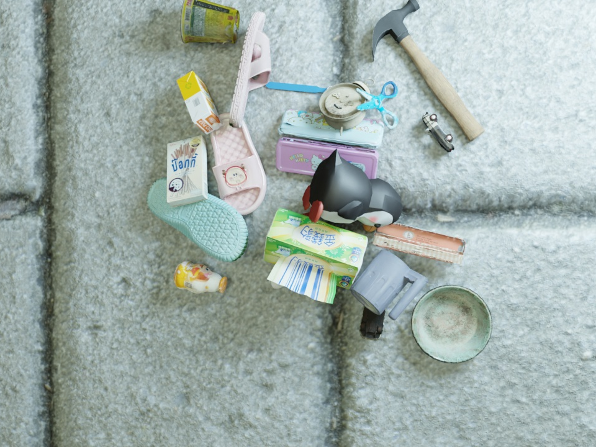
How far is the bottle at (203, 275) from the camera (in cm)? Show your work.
Opposite edges: (174, 272), (226, 285)
Actual size parallel to the image plane ≈ 11.5 cm
Size in the image = sqrt((226 - 174)^2 + (285 - 272)^2) = 54 px
Focal length ≈ 570 px
Depth = focal length * actual size / size in the image = 570 * 11.5 / 54 = 121.4 cm
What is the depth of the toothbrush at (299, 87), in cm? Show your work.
Opposite edges: (265, 85), (324, 90)
Actual size parallel to the image plane ≈ 12.5 cm
Size in the image = sqrt((324 - 265)^2 + (90 - 85)^2) = 59 px
Depth = focal length * actual size / size in the image = 570 * 12.5 / 59 = 120.8 cm
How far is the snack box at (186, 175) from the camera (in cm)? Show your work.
Opposite edges: (185, 139), (187, 204)
Actual size parallel to the image plane ≈ 13.8 cm
Size in the image = sqrt((187 - 185)^2 + (204 - 139)^2) = 65 px
Depth = focal length * actual size / size in the image = 570 * 13.8 / 65 = 121.0 cm
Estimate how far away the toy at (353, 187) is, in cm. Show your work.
Opposite edges: (302, 197), (400, 197)
Actual size parallel to the image plane ≈ 19.2 cm
Size in the image = 400 - 302 = 98 px
Depth = focal length * actual size / size in the image = 570 * 19.2 / 98 = 111.7 cm
